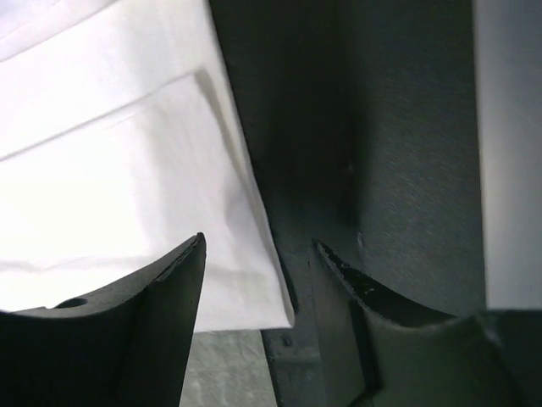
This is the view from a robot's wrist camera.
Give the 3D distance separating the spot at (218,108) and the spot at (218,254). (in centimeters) 8.0 centimeters
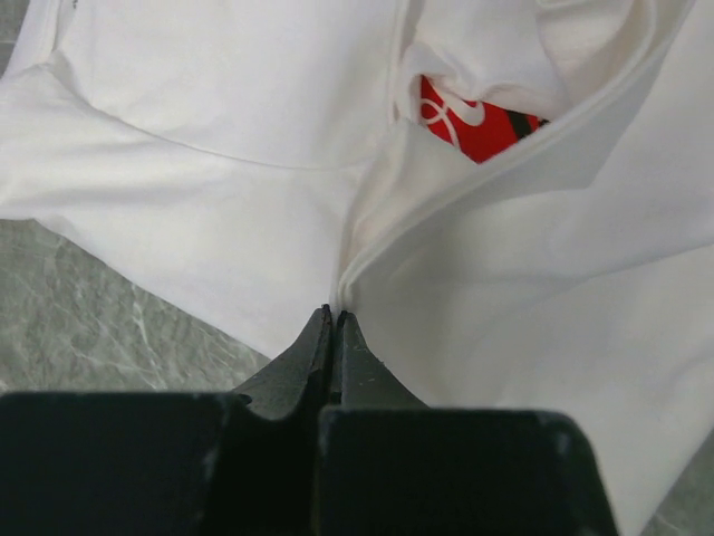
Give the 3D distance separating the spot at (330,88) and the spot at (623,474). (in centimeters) 23.5 centimeters
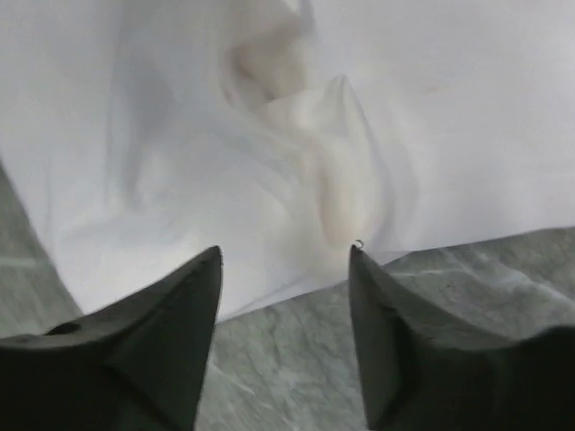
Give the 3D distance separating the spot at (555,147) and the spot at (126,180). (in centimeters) 22.8 centimeters
